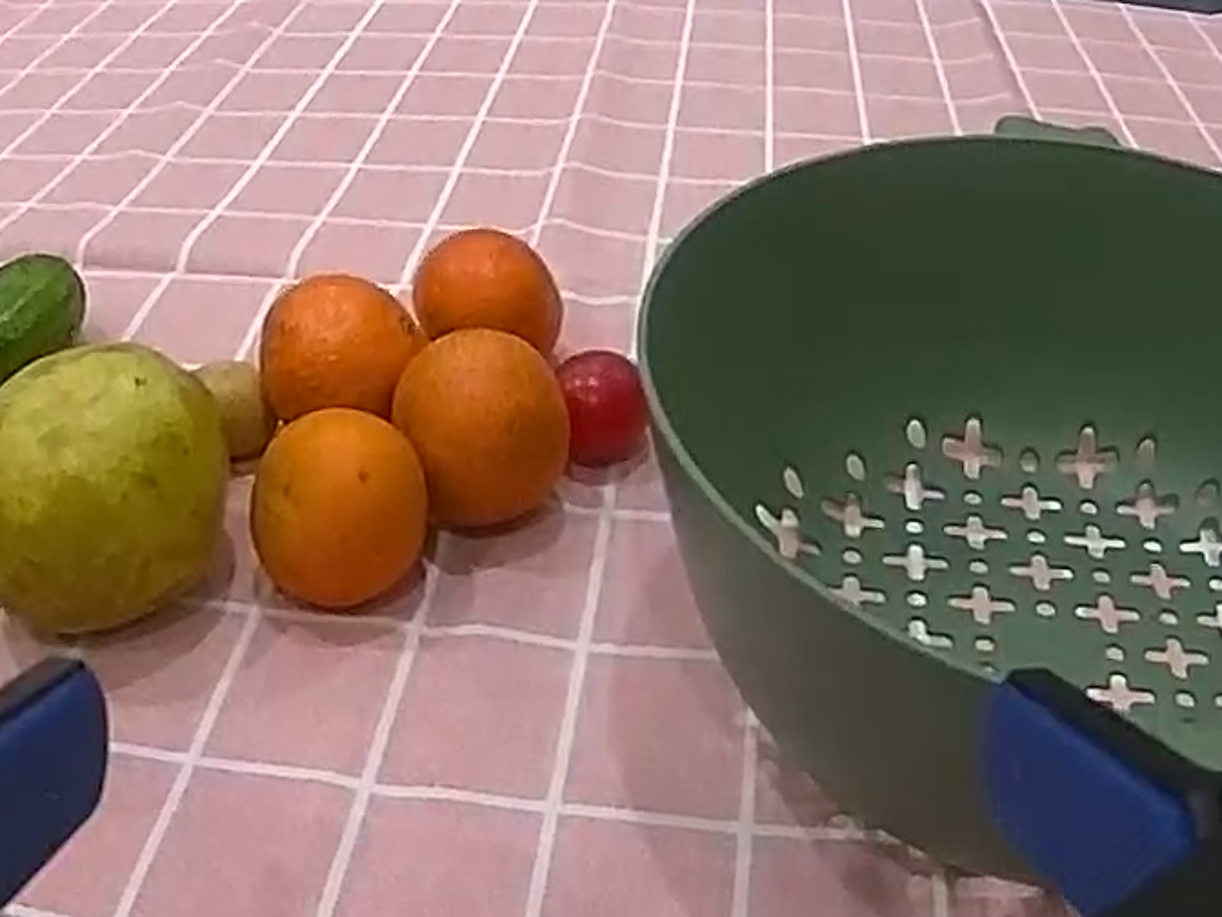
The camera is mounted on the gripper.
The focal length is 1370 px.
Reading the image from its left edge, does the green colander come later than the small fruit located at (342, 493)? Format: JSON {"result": "yes"}
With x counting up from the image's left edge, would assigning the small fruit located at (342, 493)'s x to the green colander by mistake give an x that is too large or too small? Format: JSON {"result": "too small"}
